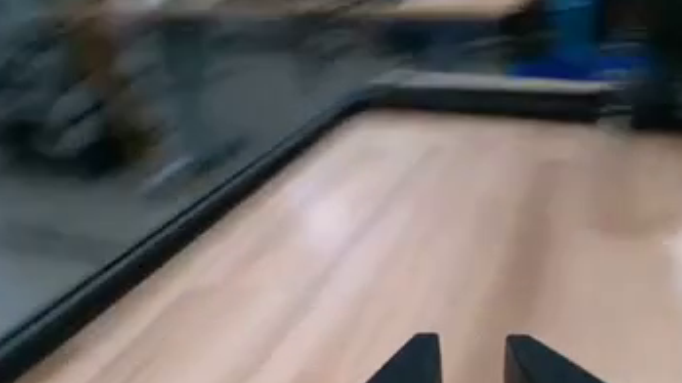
- closer one (the spot at column 79, row 90, the spot at column 471, row 159): spot at column 471, row 159
- the spot at column 57, row 137 observed depth (meters): 3.623
- the spot at column 385, row 0 camera depth (meters): 2.306
- est. distance the spot at column 471, row 159 to the spot at column 57, row 137 (meters): 3.390
- less depth (the spot at column 325, row 241 vs the spot at column 284, row 196): spot at column 325, row 241
- the spot at column 200, row 378 depth from viewpoint (meters): 0.378
